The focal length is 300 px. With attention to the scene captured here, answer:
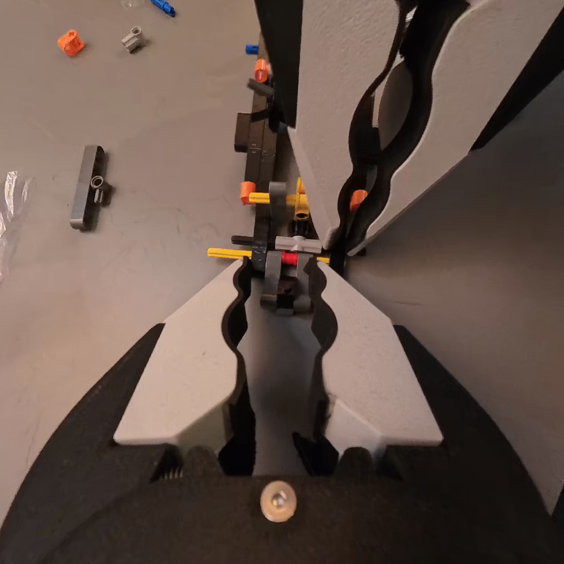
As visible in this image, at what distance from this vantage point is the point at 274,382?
143mm

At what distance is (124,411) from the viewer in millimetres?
66

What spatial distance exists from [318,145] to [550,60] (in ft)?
0.211

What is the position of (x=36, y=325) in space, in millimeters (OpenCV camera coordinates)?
(-132, 24, 158)

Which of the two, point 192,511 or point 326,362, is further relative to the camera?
point 326,362

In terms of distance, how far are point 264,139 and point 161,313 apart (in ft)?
0.361

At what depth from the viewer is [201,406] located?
0.221 ft

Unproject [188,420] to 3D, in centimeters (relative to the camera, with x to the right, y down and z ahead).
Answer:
(-2.1, 3.1, 6.4)

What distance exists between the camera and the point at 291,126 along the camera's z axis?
0.101 metres

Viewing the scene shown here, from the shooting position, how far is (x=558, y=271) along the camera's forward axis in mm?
151

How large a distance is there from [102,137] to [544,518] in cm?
25.3

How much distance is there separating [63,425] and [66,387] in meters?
0.106

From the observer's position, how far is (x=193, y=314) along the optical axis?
97 millimetres

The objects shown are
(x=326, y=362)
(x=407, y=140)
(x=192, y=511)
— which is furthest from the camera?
(x=407, y=140)

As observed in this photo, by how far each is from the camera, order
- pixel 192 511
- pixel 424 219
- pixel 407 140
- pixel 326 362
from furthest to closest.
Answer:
pixel 424 219 > pixel 407 140 > pixel 326 362 > pixel 192 511

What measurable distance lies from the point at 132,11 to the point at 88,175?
146mm

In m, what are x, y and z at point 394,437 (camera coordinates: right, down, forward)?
(0.024, 0.033, 0.061)

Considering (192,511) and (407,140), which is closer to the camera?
(192,511)

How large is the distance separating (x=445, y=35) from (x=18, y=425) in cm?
22.7

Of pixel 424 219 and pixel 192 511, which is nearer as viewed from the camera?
pixel 192 511

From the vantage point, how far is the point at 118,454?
0.058 meters

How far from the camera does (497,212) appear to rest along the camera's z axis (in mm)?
163

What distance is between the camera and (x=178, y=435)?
0.201 feet
